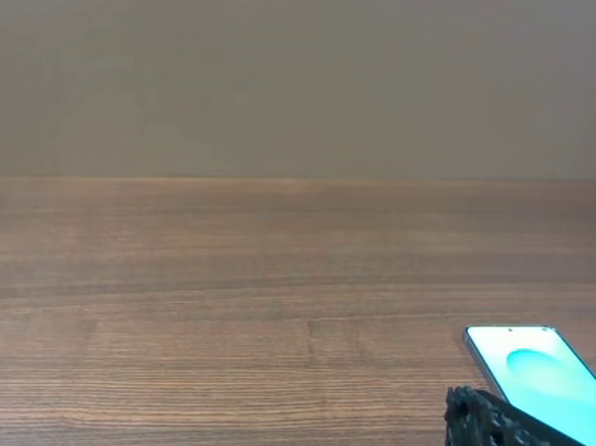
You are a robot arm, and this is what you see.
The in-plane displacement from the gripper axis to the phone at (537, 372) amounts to 8.3 in to the right and 6.1 in down.
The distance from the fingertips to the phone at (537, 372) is 12.6 in.
